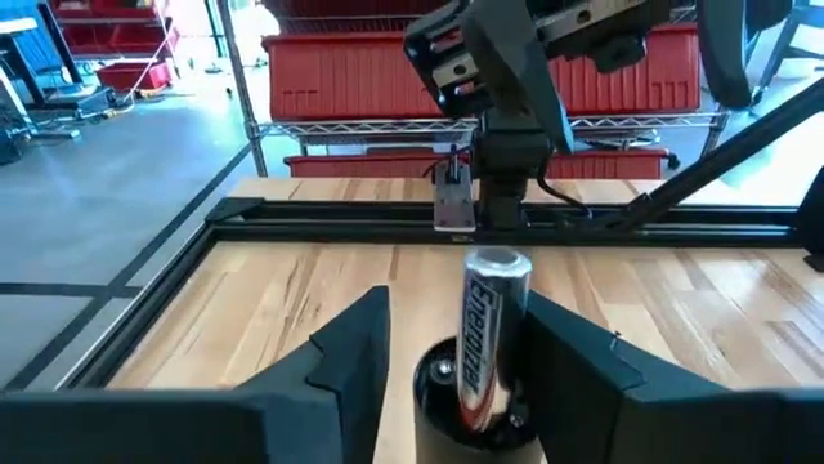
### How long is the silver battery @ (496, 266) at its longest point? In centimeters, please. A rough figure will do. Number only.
4

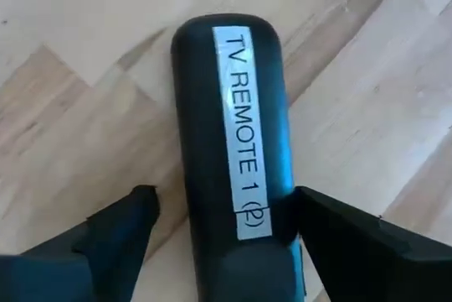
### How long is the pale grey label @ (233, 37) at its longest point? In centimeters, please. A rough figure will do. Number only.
6

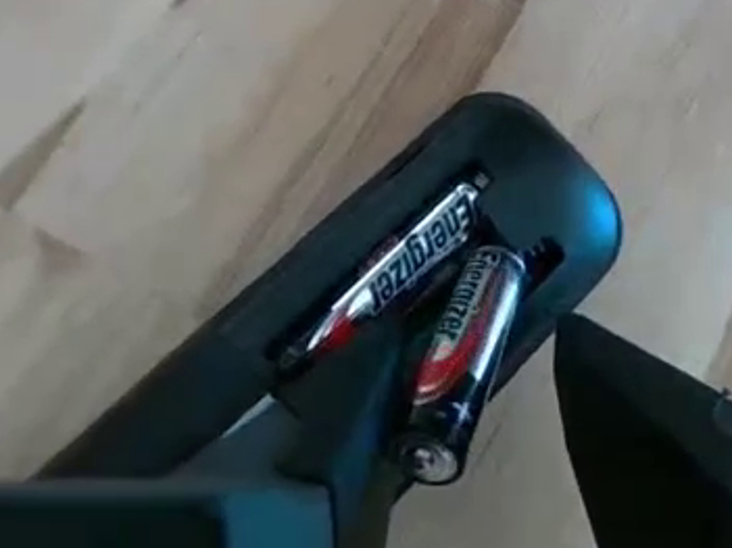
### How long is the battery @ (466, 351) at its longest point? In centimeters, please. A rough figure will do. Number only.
4

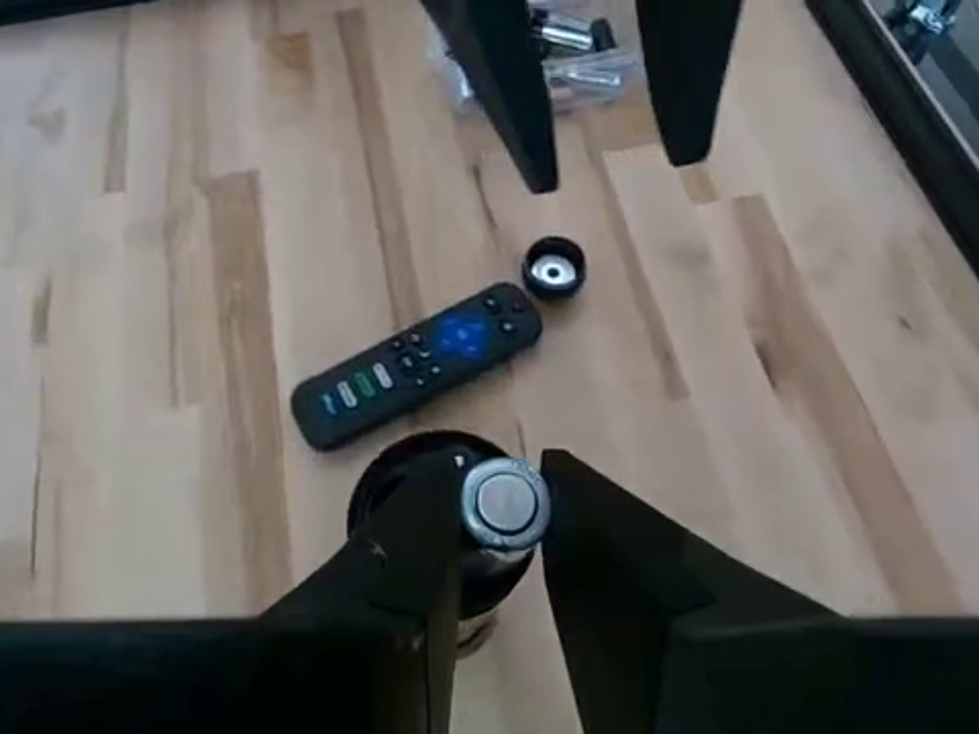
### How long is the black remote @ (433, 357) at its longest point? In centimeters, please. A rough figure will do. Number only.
14

